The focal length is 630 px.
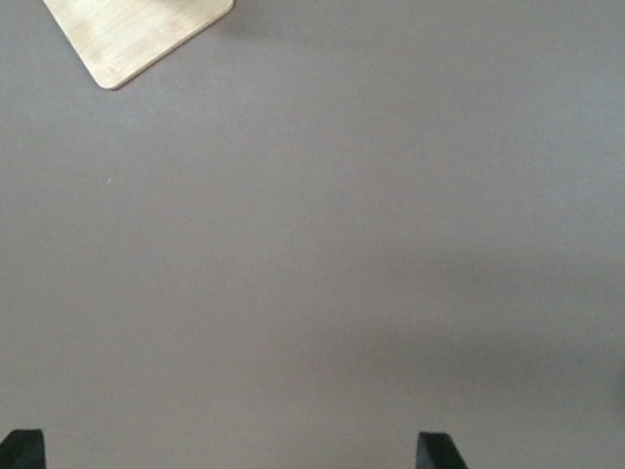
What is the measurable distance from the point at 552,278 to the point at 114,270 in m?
0.443

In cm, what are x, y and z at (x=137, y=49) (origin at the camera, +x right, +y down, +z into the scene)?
(-17.3, -18.3, 60.8)

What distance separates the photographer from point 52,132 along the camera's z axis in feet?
2.041

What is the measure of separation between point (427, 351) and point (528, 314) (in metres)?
0.107

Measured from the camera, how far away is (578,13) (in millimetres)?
613

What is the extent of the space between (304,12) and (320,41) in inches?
1.27

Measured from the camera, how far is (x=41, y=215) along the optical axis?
63.1cm

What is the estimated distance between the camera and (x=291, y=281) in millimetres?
641

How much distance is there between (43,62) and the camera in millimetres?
614

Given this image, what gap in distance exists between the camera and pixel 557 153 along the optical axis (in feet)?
2.061

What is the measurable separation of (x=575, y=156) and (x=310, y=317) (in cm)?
30.4

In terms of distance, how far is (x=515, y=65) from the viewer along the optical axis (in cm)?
61.8

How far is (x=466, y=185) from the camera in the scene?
63.1 centimetres

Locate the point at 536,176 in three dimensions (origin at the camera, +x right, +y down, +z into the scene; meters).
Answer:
(0.218, -0.057, 0.631)

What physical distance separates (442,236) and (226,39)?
28.9 centimetres

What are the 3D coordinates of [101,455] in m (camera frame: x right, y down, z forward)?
(-0.227, 0.237, 0.661)

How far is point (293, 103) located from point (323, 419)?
325mm

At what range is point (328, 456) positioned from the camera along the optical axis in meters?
0.662
